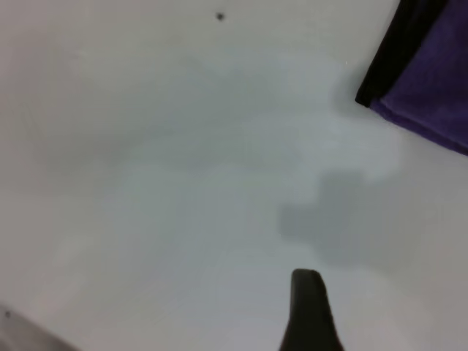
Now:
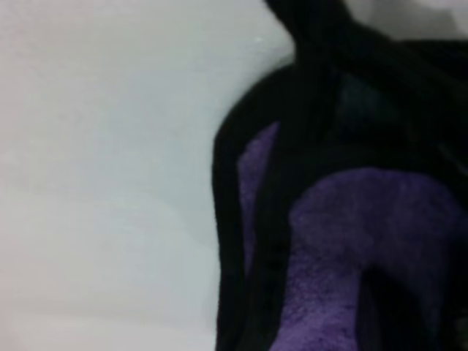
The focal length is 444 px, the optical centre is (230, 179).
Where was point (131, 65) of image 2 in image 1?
out of view
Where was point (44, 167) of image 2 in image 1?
out of view
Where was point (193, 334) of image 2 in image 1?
[361, 133]
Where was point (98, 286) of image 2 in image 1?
[308, 87]
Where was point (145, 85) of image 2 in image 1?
out of view
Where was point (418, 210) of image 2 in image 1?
out of view
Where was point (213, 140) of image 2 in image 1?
out of view
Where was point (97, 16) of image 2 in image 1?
out of view
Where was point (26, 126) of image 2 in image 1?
out of view
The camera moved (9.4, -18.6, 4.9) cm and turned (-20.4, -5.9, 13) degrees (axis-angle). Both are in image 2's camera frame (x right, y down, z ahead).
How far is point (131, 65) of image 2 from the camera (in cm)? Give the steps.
Same point in image 1: out of view, so can't triangulate
Estimated depth: about 11.2 cm
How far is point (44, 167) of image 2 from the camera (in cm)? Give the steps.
Same point in image 1: out of view, so can't triangulate
Estimated depth: about 13.8 cm
